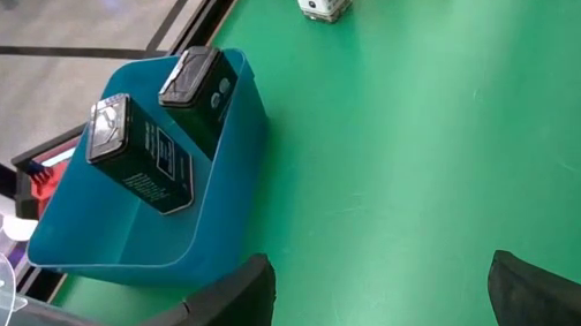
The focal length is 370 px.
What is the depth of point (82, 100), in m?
1.82
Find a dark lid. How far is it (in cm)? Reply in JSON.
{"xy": [183, 83], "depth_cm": 26.7}
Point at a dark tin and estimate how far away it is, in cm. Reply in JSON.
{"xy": [134, 152], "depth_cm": 26.1}
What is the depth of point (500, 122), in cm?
29.7
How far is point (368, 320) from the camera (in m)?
0.25
